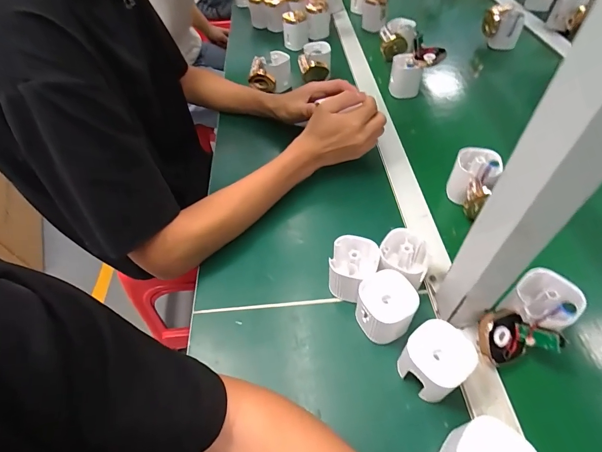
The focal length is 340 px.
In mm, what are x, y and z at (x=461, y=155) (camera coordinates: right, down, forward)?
(227, -100, 493)

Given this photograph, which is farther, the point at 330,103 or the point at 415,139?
the point at 415,139

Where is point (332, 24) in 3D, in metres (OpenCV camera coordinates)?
(0.083, -0.537, 0.904)

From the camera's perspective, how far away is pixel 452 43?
1.227 metres

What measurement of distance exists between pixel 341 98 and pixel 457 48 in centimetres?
101.1

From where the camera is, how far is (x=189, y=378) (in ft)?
0.888

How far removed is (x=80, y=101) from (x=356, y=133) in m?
0.348

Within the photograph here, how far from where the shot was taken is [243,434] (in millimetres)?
278

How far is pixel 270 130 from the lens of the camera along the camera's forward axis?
26.44 inches

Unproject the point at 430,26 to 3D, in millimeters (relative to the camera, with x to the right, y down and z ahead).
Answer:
(420, -652, 1127)

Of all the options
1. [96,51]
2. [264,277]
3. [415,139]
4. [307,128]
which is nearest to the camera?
[96,51]

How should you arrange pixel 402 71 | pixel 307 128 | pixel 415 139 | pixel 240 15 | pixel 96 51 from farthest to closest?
pixel 240 15
pixel 415 139
pixel 402 71
pixel 307 128
pixel 96 51

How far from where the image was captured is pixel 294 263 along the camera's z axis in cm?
47.1

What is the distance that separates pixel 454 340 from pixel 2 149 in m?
0.569

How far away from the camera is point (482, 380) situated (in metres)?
0.360

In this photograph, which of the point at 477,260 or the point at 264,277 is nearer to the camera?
the point at 477,260

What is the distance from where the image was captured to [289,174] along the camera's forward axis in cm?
50.0

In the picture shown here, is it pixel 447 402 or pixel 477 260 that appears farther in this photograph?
pixel 447 402

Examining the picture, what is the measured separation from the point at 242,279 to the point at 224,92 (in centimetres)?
41.0

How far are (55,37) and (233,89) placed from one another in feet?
1.261

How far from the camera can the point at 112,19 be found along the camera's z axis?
1.482 feet

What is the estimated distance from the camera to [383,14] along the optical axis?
2.934 ft

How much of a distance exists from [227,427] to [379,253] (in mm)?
233
